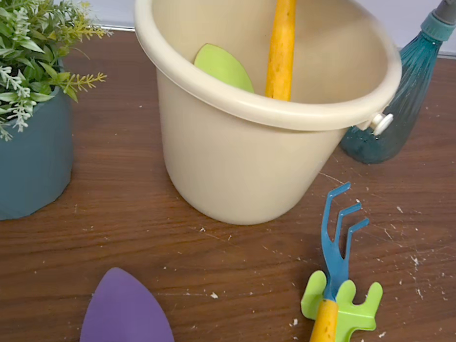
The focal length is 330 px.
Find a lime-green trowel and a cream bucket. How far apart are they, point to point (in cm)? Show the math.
Lime-green trowel: at (221, 64), depth ≈ 35.3 cm
Cream bucket: at (232, 162), depth ≈ 26.5 cm
Difference across the image ≈ 10.1 cm
Depth difference = 35.3 − 26.5 = 8.8 cm
Total distance = √(difference across the image² + depth difference²) = √(10.1² + 8.8²) = 13.4 cm
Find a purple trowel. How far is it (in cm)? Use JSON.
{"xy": [124, 320], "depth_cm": 27.2}
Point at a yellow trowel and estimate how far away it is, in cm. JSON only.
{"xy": [282, 42], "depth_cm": 30.1}
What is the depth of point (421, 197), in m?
0.44
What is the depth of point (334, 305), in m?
0.30
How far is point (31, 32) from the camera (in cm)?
22.4
